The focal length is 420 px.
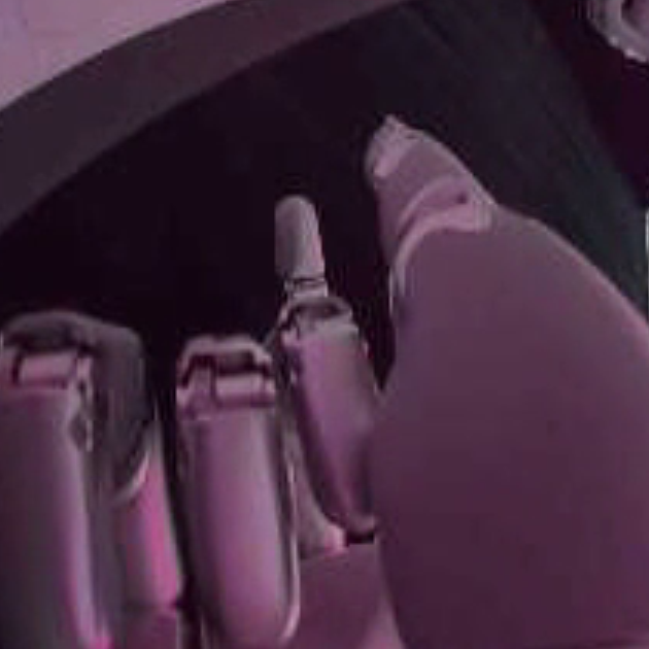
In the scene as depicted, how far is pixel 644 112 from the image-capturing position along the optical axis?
1950mm

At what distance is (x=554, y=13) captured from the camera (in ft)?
6.38

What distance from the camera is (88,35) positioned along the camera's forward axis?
177mm

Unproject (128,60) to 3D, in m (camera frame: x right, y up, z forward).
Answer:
(-0.133, 0.133, 0.239)

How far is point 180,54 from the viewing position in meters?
0.28

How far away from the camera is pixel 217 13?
0.909ft

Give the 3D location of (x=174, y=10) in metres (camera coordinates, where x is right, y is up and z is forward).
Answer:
(-0.096, 0.147, 0.219)

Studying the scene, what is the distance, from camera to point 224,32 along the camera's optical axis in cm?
30.5

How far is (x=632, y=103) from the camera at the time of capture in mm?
1966

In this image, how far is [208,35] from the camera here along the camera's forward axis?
0.29 metres

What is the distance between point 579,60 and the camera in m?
2.01
